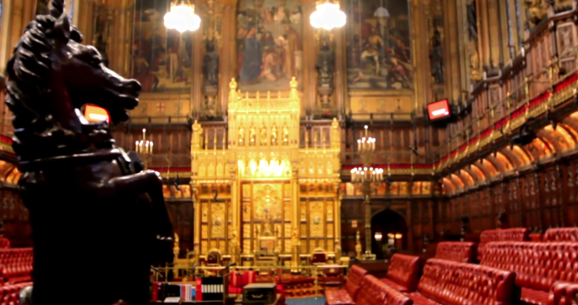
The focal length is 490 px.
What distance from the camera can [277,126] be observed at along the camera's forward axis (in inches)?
843

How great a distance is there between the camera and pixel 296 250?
20.0 meters

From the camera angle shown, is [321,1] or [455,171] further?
[455,171]

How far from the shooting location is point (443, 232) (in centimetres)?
2340

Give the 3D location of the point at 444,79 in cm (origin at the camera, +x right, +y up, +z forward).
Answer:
(834, 392, 2609)

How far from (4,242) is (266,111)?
36.5 feet

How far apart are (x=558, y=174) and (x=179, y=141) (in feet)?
63.2

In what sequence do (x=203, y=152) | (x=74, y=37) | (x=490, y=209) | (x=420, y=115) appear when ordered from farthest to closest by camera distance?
(x=420, y=115) → (x=203, y=152) → (x=490, y=209) → (x=74, y=37)

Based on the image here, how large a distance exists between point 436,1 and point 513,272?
25.4 meters

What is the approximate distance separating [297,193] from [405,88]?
10.3 meters

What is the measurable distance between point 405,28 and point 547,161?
16.4 m

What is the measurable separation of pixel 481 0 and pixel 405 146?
839 centimetres

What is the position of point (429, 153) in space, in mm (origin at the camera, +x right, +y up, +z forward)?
(7452, -46, 25748)

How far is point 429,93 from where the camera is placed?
87.2ft

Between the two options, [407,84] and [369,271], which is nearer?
[369,271]

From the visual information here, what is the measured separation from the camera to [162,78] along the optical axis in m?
28.1

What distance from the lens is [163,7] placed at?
28965mm

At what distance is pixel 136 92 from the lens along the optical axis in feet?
9.30

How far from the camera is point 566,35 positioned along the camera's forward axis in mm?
14376

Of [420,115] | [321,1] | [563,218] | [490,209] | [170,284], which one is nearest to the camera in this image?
[170,284]

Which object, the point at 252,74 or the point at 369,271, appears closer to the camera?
the point at 369,271

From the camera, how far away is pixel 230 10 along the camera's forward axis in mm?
28224

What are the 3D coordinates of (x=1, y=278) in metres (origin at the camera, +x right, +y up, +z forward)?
(-4.36, -1.92, 7.56)
